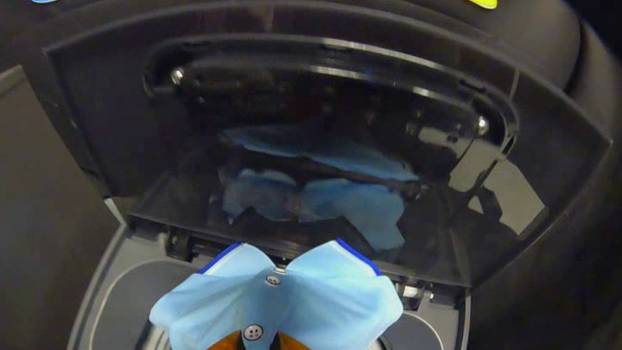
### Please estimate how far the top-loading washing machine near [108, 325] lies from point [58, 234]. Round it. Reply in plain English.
Best guess: 13 cm.

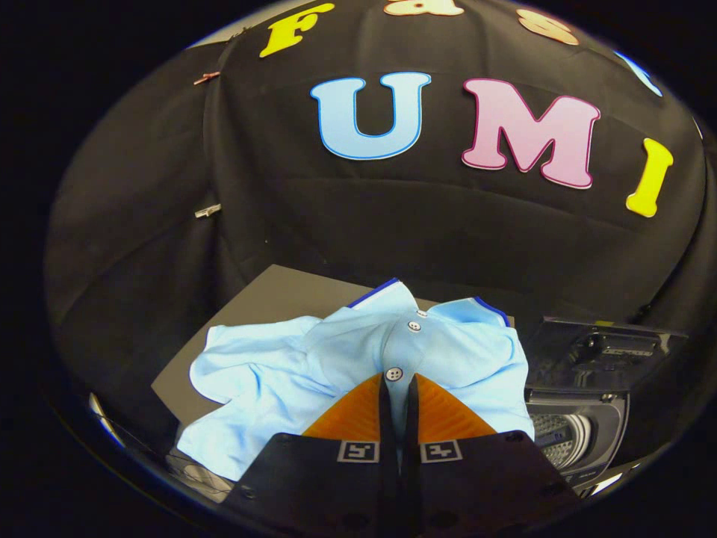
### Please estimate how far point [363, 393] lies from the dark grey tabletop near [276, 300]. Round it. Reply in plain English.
Best guess: 27 cm.

